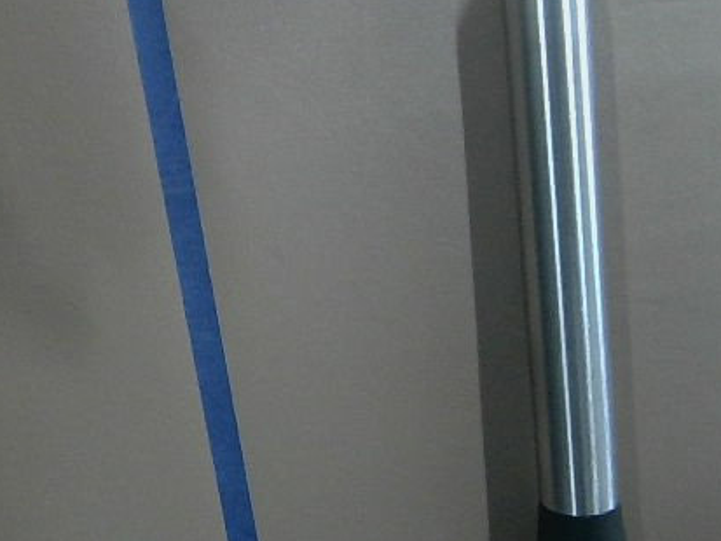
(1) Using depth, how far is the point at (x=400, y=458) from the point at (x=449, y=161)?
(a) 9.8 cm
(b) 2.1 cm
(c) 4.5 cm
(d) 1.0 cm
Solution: (a)
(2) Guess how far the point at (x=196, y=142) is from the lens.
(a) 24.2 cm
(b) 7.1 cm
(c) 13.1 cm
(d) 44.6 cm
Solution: (a)
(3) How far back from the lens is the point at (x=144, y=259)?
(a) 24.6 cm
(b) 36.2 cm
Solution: (a)
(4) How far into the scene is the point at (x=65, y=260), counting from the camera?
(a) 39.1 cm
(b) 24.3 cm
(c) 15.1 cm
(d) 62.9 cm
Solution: (b)
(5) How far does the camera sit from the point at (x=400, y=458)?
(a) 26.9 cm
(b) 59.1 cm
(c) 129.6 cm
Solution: (a)
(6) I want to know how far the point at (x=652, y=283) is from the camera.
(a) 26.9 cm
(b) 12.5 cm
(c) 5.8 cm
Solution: (a)
